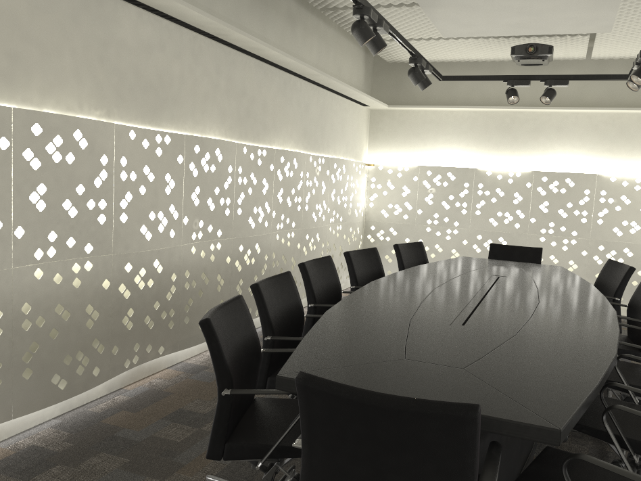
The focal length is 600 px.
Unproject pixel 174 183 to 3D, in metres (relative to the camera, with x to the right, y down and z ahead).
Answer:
(-0.87, -0.34, 3.56)

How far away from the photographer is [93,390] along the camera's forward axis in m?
3.08

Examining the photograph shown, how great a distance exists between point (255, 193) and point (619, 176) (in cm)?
375

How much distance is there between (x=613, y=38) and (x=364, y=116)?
2631 mm

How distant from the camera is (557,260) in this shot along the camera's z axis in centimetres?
628

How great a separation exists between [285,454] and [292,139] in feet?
11.6

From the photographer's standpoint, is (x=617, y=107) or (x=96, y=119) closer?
(x=96, y=119)

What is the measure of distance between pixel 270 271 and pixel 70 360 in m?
2.03

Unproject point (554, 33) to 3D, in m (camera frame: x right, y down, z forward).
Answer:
(1.42, -1.25, 3.63)

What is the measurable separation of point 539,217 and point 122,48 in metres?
4.58

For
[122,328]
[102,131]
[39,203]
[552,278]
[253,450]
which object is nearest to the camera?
[253,450]

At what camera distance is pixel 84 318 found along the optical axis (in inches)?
114

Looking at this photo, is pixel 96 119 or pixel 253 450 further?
pixel 96 119

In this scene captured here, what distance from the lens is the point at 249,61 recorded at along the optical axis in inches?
167

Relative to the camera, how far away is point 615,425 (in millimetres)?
2029

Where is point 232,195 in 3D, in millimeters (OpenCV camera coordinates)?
(-596, -303, 4087)

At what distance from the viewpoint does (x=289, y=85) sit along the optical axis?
489 cm

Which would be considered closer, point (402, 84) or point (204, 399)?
point (204, 399)

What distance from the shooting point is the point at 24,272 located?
8.34 ft

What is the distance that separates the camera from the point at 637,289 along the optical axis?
140 inches

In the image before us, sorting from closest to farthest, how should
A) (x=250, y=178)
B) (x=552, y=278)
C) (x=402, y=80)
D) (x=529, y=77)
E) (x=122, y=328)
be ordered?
1. (x=122, y=328)
2. (x=552, y=278)
3. (x=250, y=178)
4. (x=529, y=77)
5. (x=402, y=80)

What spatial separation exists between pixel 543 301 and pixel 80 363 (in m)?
2.28

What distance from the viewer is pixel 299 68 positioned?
4.58 meters
